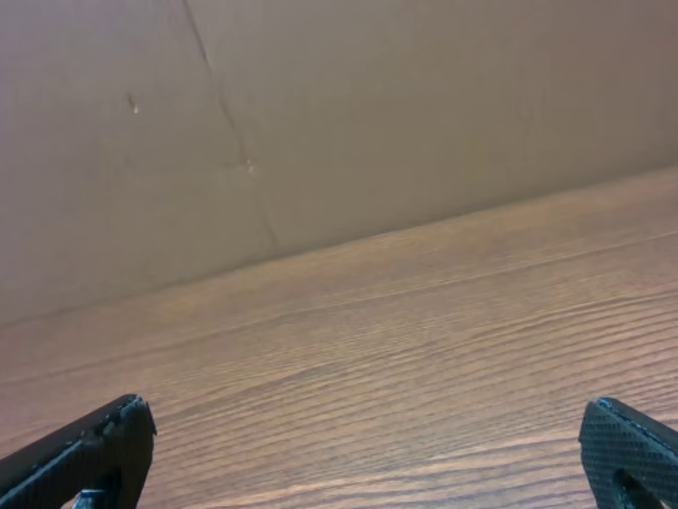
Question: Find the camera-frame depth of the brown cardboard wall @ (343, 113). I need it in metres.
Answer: Maybe 0.567 m.

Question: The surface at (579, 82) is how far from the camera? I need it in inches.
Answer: I'd estimate 21.9 in.

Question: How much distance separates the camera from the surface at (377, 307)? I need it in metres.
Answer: About 0.475 m from the camera.

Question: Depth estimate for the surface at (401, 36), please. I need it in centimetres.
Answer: It's 52.8 cm away.

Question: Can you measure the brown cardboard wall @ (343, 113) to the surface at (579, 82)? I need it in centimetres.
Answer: Straight line: 30.1 cm.

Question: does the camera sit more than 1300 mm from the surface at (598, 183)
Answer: Nope.

